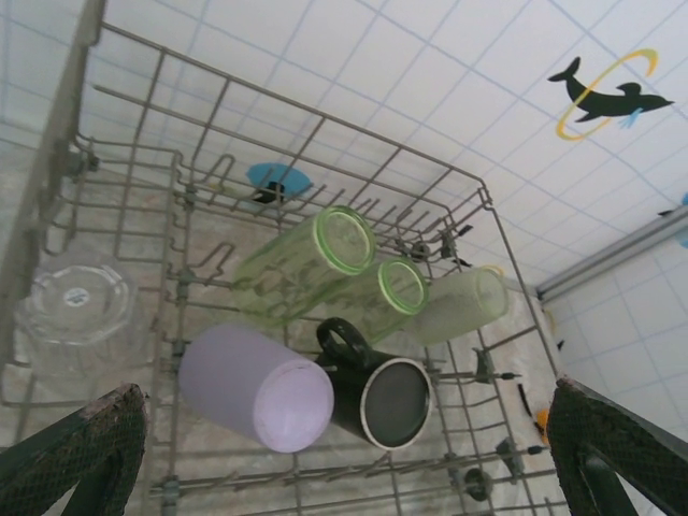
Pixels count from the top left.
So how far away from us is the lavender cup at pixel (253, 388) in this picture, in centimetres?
26.9 cm

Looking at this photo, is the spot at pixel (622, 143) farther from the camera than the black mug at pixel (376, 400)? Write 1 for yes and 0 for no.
1

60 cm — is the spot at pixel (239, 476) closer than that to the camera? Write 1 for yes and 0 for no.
1

